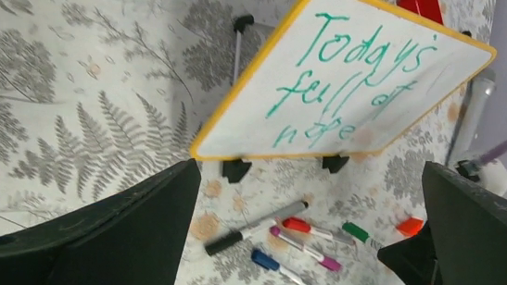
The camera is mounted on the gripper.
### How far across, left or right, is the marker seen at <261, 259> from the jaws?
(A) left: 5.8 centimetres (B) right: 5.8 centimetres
A

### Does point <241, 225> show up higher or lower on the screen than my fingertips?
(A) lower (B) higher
A

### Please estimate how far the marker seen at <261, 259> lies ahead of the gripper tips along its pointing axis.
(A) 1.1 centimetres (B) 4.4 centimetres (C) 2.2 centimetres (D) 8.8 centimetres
D

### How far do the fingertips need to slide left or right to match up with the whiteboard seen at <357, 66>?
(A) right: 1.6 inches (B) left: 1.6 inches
A

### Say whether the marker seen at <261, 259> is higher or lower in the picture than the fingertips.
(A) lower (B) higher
A

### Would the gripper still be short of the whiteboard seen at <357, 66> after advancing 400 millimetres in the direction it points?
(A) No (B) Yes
A

